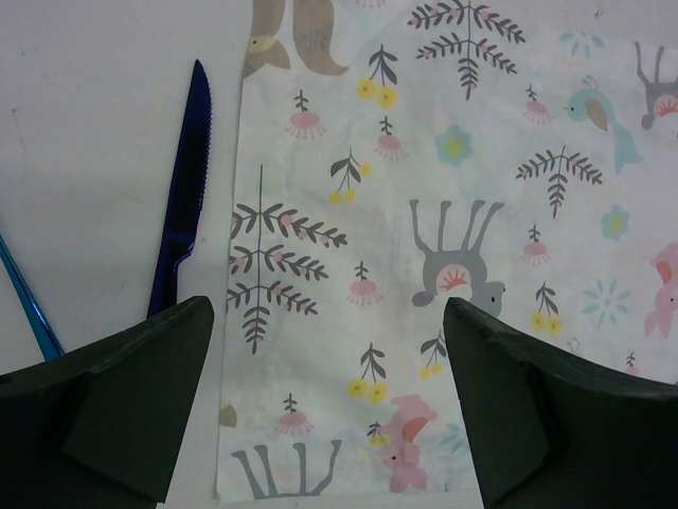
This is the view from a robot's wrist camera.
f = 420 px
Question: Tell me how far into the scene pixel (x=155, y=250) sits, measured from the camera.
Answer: 9.8 inches

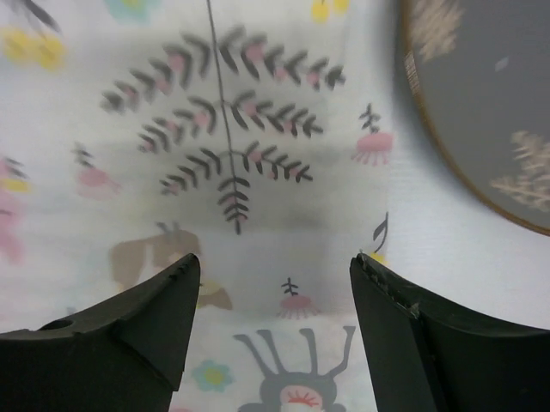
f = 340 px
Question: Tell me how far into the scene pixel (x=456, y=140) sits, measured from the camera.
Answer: 5.5 inches

